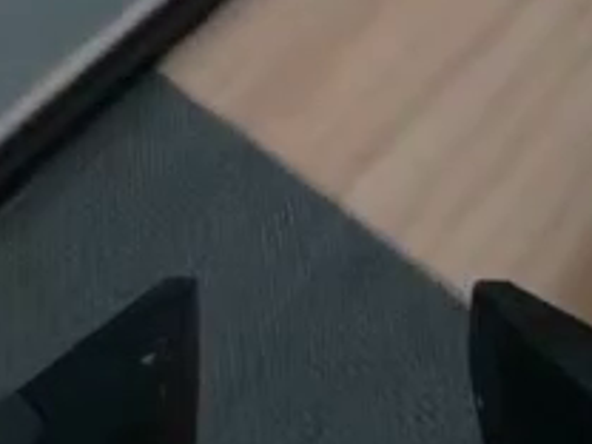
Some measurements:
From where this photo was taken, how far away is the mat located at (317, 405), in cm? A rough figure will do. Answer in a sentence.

The mat located at (317, 405) sits 44 cm from the camera.

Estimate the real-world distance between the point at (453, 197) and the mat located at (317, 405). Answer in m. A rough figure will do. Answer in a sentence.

The distance of the point at (453, 197) from the mat located at (317, 405) is about 0.13 m.

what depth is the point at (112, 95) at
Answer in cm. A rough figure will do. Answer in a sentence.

From the lens, the point at (112, 95) is about 51 cm away.

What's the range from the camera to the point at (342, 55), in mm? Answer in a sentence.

Looking through the camera, the point at (342, 55) is about 530 mm away.

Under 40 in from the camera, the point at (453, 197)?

Yep.

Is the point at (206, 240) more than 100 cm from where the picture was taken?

Nope.

